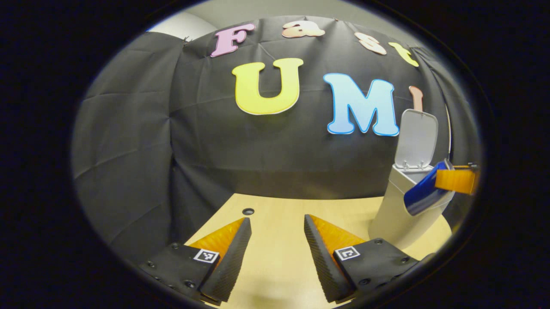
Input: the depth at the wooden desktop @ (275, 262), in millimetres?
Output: 303 mm
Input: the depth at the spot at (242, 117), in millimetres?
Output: 604 mm
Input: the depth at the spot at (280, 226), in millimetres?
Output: 476 mm
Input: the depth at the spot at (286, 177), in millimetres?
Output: 644 mm
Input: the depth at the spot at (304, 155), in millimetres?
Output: 600 mm
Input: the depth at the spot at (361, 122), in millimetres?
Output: 507 mm
